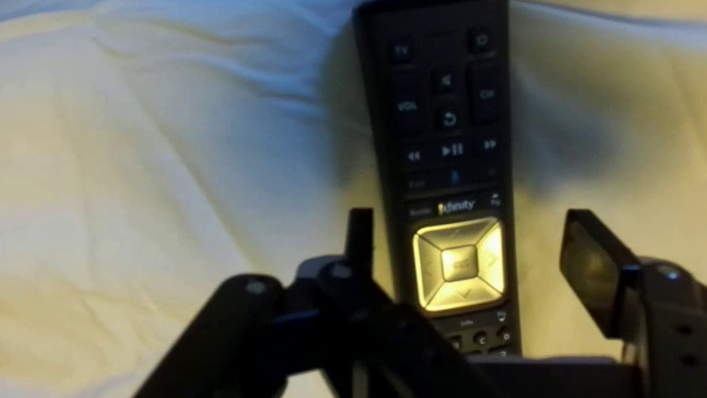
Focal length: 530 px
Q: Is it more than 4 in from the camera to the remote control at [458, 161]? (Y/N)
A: Y.
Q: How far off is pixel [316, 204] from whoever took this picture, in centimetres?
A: About 19.8 cm.
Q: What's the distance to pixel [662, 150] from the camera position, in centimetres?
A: Depth: 17.3 cm.
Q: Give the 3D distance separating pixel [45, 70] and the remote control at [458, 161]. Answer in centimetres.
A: Around 15.0 cm.
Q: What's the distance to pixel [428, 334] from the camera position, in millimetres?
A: About 94 mm.
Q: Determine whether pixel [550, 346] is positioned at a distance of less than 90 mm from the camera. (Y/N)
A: N.
